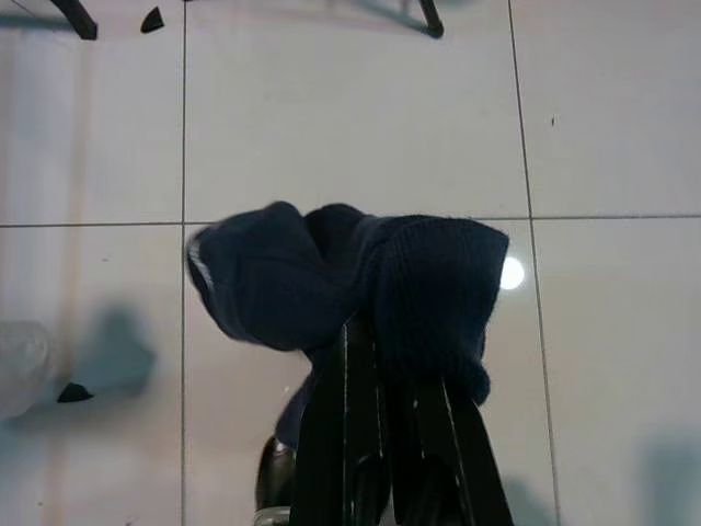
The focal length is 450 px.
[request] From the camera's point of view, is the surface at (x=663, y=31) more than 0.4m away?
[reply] Yes
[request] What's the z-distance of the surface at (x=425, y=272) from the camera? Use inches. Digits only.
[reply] 3.3
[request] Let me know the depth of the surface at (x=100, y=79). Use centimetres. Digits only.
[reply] 71.5
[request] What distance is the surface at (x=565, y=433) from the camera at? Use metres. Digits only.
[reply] 0.718
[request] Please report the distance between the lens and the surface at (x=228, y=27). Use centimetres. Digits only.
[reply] 73.4
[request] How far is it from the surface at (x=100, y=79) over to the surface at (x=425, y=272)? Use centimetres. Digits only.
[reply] 81.9
